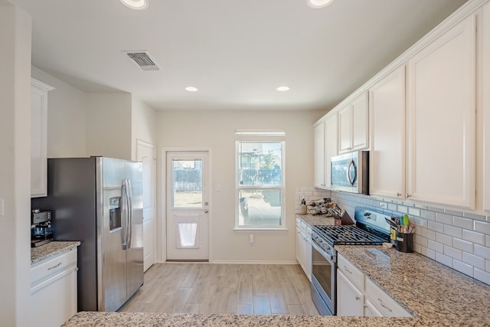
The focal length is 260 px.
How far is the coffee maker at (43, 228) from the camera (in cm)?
242.6
